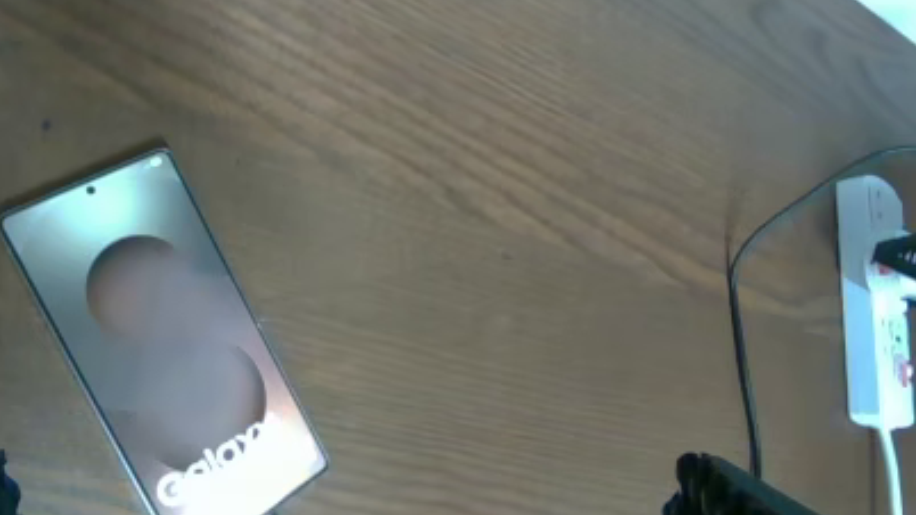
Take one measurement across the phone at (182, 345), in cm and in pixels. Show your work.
Real size ≈ 7.4 cm
Edges: (87, 395), (249, 311)
Size in pixels = √((249 − 87)² + (395 − 311)²) = 182 px
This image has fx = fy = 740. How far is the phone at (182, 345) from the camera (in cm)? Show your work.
Depth = focal length × real size ÷ size in pixels = 740 × 7.4 ÷ 182 = 30.1 cm
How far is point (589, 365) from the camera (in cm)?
44.6
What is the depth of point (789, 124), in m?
0.619
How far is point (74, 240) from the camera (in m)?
0.297
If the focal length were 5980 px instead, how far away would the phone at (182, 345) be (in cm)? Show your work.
Depth = focal length × real size ÷ size in pixels = 5980 × 7.4 ÷ 182 = 243.1 cm
